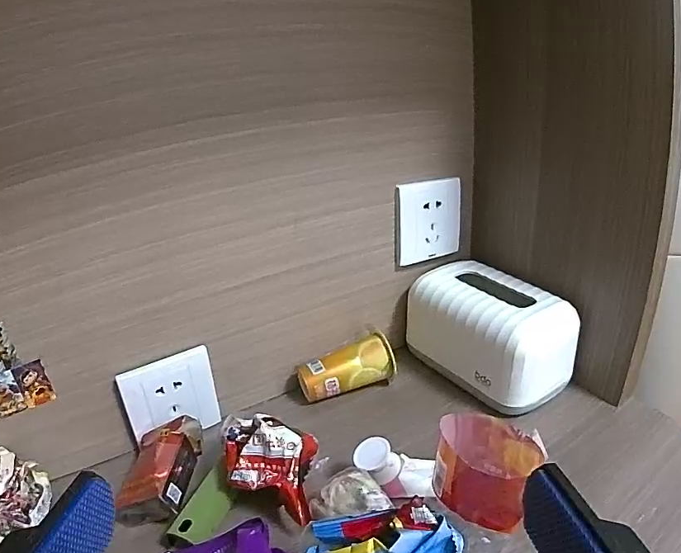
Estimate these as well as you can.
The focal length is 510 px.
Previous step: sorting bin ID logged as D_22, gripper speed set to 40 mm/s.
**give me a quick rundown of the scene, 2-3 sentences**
A woodgrain corner with a matching back panel holds a white ribbed box and a scatter of wrappers and containers. Two white wall sockets are mounted on the panel. Dark gripper tips with blue pads show at the lower left and right.

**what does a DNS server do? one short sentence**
It translates domain names into IP addresses.

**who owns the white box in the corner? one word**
Unknown

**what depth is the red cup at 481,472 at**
About 26.5 centimeters

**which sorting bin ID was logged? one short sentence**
The logged sorting bin ID was D_22.

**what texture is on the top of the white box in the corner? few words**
raised parallel ribs

